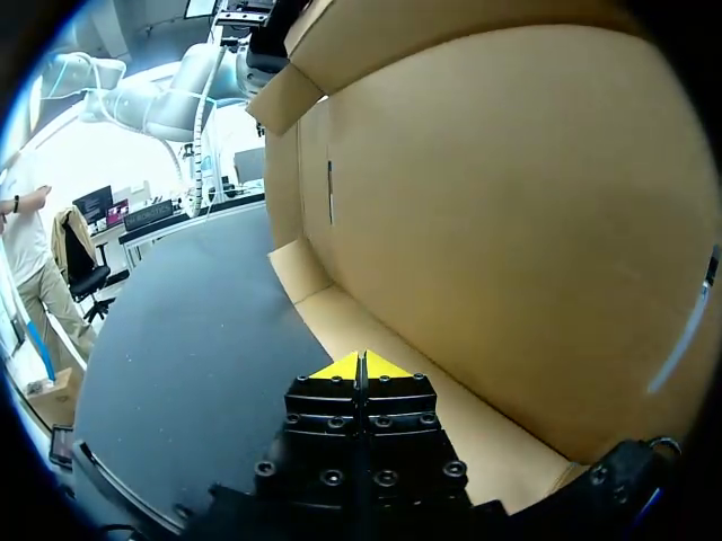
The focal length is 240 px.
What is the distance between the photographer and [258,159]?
2462mm

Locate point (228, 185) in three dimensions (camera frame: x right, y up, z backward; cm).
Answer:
(-80.4, 51.0, -118.7)

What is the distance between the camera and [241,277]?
20.8cm

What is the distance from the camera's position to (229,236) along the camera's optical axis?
348 millimetres

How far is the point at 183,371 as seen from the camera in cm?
10.0

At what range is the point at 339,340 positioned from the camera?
5.34 inches

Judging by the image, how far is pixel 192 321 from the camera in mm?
143

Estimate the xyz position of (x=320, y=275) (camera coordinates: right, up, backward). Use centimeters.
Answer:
(-3.5, -0.4, -19.3)

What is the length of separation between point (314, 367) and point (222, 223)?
1.503 feet

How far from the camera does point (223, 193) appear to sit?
1.025 metres

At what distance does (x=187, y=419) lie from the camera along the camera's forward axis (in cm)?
7.3

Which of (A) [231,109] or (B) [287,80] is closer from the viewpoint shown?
(B) [287,80]

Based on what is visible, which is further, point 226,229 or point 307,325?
point 226,229

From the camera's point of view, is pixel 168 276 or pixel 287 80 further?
pixel 168 276

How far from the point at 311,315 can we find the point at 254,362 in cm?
5.4

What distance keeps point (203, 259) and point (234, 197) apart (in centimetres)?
108.4

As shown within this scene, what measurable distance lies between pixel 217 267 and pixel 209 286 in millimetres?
47

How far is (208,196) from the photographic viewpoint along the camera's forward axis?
3.689ft

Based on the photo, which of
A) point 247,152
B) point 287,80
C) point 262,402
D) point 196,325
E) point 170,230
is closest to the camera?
point 262,402

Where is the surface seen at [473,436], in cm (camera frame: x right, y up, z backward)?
(4.7, -7.2, -7.6)

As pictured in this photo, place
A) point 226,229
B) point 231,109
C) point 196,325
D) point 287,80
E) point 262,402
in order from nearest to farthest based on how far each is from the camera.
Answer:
point 262,402 → point 287,80 → point 196,325 → point 226,229 → point 231,109

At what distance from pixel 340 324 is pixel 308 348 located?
0.097ft

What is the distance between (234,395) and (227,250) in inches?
9.42
